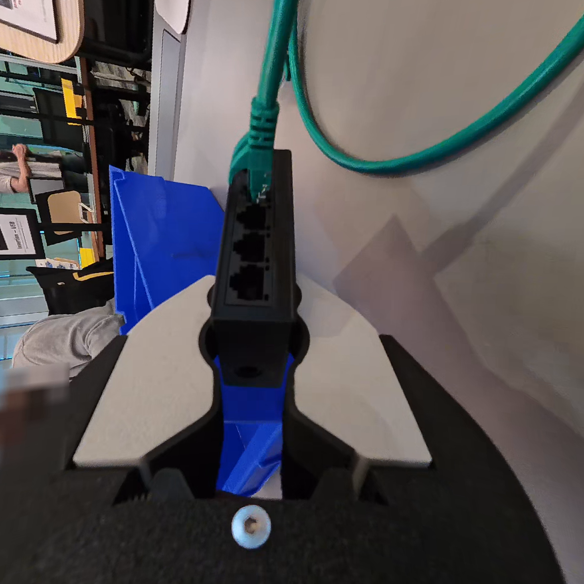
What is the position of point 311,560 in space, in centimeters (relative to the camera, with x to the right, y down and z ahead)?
(0.2, 3.8, 4.5)

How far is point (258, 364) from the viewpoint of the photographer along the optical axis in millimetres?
107

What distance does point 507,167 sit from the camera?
128mm

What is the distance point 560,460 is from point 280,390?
0.399ft

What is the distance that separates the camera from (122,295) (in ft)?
1.358

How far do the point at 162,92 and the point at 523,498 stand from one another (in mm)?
588

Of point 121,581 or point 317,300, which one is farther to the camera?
point 317,300

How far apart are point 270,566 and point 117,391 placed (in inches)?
1.94

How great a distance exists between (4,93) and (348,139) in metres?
1.847

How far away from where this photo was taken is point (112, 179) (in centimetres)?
31.0

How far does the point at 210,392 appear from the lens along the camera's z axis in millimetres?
73

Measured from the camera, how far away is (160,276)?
216mm

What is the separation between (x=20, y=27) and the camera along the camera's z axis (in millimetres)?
305

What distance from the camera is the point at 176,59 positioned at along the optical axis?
0.412 meters

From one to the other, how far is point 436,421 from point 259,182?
0.087 meters

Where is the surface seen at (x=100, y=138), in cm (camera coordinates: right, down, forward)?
(-127.1, -99.9, 200.3)

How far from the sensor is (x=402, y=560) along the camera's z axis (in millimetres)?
46

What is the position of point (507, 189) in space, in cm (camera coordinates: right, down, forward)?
(7.6, -3.6, 12.8)

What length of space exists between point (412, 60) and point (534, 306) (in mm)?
116
